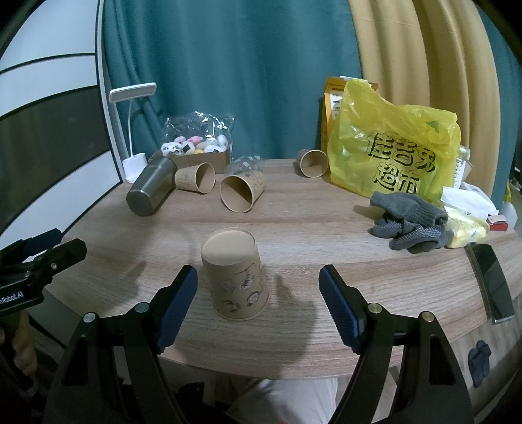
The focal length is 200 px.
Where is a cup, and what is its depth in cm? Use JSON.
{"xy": [236, 273], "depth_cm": 16.8}
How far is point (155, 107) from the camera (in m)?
0.543
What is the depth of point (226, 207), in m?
0.401
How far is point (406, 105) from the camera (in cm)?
27.5
